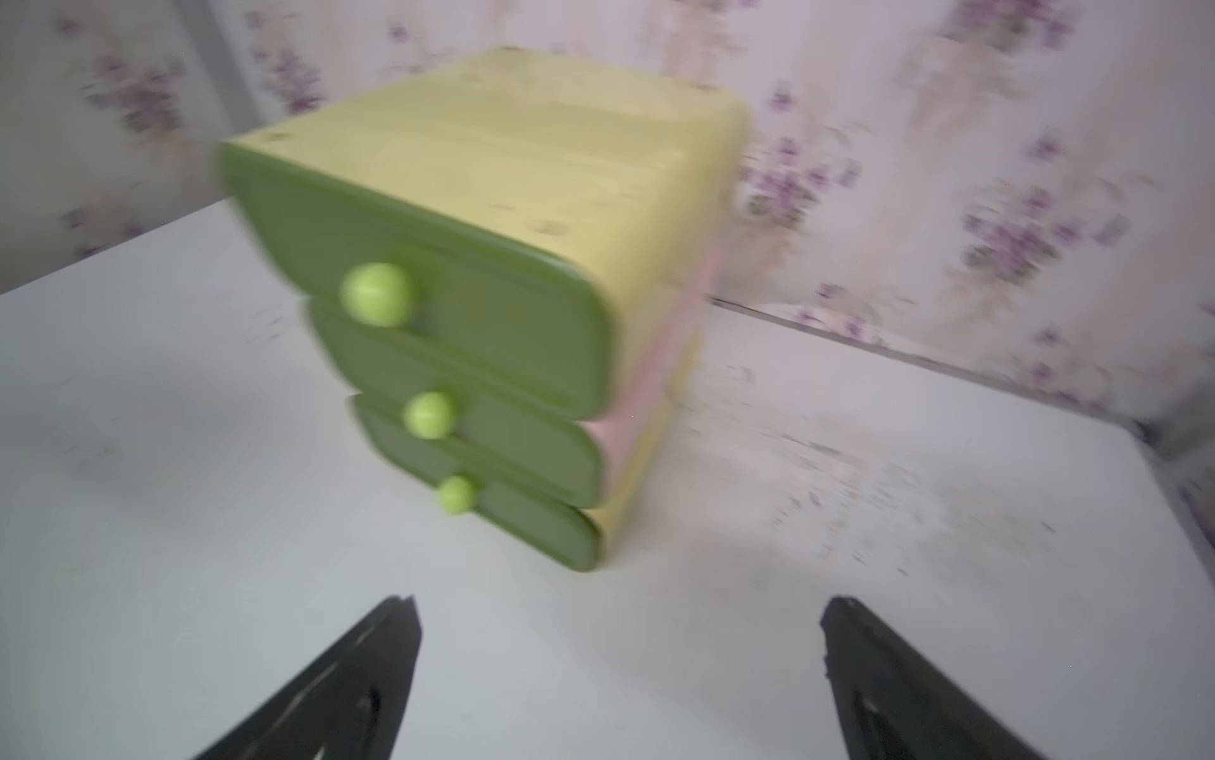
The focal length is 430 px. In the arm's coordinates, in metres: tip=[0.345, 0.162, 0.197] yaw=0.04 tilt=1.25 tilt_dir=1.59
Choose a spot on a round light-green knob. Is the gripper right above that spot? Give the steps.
Round light-green knob: pixel (377, 289)
Going straight down, the gripper lands at: (593, 748)
Offset right in the picture ~ -0.094 m
Offset up in the picture ~ 0.111 m
Picture right, in the arm's axes = (cos(yaw), sin(yaw)) = (cos(0.04), sin(0.04)) = (0.999, 0.040)
Picture up, in the arm's axes = (-sin(yaw), cos(yaw)) = (-0.040, 0.999)
Move = offset right * picture right + offset up * picture up = -0.094 * (0.999, 0.040) + 0.111 * (-0.040, 0.999) = (-0.098, 0.107) m
New position = tip + move = (0.345, 0.162) + (-0.098, 0.107) = (0.247, 0.269) m
Distance to move = sqrt((-0.098)**2 + 0.107**2) = 0.145 m
Lined up (within 0.02 m)? 0.145 >= 0.02, so no
